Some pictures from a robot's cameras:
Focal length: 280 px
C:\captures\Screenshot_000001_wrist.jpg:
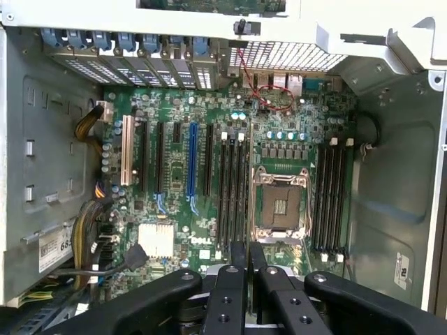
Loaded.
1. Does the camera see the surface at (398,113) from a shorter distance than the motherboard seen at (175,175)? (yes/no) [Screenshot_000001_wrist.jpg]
Yes
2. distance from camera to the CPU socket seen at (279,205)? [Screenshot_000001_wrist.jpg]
Roughly 35.9 centimeters.
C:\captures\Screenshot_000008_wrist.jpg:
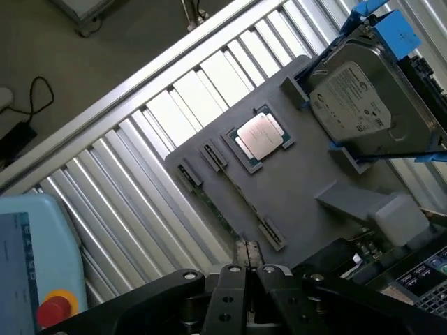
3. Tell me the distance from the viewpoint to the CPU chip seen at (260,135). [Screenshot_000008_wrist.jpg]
Somewhere near 30.4 centimeters.
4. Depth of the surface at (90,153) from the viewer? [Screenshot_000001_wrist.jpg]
Roughly 33.7 centimeters from the viewpoint.
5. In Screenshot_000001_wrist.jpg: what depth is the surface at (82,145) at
The camera is 31.9 centimeters from the surface at (82,145).
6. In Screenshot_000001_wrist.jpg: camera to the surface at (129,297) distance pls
8.6 centimeters or so.
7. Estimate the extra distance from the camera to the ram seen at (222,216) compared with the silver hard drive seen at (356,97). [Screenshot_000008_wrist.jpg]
About 9.8 centimeters further away.
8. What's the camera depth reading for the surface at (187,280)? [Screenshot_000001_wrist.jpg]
9.8 centimeters from the camera.
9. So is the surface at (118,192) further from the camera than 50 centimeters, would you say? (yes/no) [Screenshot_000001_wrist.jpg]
No
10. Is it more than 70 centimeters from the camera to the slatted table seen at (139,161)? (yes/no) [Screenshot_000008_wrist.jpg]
No
